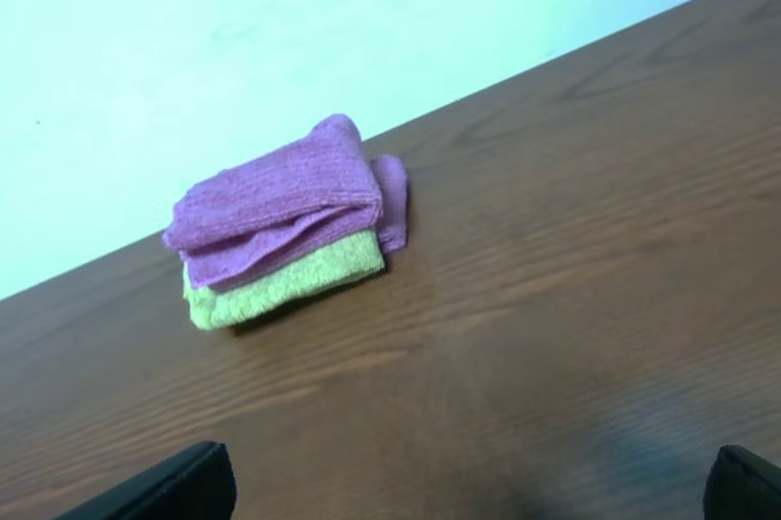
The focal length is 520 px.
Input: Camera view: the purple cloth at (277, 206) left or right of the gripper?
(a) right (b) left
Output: (b)
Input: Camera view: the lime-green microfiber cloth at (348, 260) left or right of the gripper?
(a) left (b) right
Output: (a)
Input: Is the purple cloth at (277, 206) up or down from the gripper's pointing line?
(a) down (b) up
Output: (a)
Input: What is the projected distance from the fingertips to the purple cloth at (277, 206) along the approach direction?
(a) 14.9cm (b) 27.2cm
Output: (b)
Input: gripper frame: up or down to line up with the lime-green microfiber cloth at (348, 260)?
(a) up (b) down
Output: (b)
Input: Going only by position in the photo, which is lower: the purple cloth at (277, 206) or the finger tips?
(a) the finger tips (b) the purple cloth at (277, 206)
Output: (a)
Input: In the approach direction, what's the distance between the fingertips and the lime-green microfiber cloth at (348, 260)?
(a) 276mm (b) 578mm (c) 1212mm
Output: (a)
